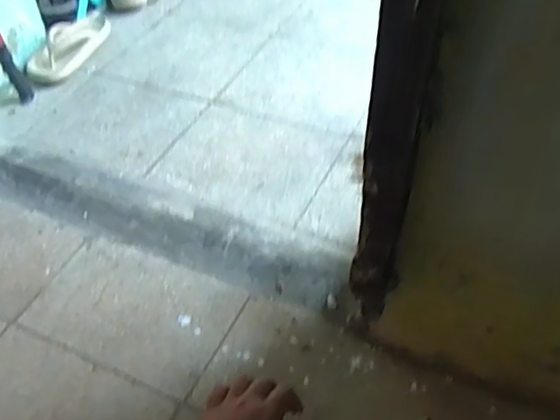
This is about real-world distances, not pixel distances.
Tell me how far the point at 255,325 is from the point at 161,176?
390 mm

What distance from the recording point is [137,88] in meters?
1.30

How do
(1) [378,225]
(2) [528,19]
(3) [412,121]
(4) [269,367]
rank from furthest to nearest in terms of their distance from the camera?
(4) [269,367] > (1) [378,225] > (3) [412,121] > (2) [528,19]

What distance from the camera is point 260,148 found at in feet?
3.68

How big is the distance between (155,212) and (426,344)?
0.49m

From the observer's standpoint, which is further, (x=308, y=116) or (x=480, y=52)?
(x=308, y=116)

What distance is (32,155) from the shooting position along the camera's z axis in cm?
108.8

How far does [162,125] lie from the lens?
118.1cm

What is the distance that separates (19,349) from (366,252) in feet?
1.72

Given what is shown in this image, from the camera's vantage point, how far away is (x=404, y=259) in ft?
2.14

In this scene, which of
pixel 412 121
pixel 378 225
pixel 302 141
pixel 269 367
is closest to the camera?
pixel 412 121

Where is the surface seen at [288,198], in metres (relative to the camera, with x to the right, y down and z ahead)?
(0.014, -0.019, 1.014)

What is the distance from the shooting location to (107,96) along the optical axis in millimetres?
1268

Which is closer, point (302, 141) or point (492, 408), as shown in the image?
point (492, 408)

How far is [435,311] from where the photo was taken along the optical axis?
2.270ft

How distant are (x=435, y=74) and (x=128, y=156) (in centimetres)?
75.2

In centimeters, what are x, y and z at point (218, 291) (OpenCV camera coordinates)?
(-9.4, 12.6, 86.6)

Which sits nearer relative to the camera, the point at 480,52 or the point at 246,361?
the point at 480,52

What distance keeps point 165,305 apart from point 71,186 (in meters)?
0.33

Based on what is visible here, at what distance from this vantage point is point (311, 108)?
1233 millimetres

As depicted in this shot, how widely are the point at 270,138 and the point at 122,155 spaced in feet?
0.96

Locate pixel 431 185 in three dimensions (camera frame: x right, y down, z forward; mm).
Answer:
(147, -24, 579)

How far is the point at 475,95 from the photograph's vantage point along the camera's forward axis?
50.4cm
